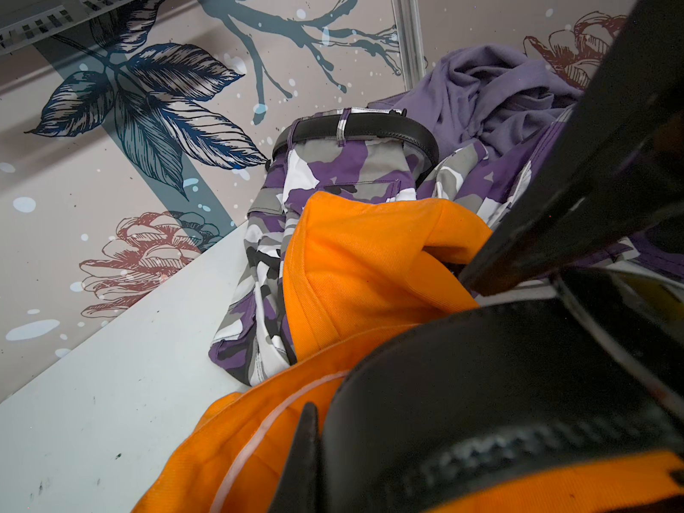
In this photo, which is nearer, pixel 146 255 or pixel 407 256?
pixel 407 256

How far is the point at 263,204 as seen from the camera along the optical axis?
493 mm

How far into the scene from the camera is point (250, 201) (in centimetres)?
61.4

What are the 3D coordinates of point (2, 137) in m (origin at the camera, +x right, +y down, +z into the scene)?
(-0.471, -0.155, 0.365)

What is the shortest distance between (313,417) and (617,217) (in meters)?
0.105

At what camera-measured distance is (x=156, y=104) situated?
462 mm

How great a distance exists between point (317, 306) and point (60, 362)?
49.3cm

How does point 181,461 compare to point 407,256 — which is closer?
point 181,461

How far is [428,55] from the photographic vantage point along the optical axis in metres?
0.705

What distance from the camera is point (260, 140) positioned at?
1.929 ft

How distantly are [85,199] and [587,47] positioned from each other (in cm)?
85.2

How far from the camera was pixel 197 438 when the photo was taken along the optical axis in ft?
0.579

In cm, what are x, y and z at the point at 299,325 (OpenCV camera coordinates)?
(-3.8, 5.7, 25.6)

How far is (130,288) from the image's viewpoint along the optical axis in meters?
0.522

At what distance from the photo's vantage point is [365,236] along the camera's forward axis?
27.9cm

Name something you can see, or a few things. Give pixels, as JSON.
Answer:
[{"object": "black belt", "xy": [493, 390]}]

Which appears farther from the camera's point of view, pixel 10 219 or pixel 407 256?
pixel 10 219

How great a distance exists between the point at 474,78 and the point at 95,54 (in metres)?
0.576
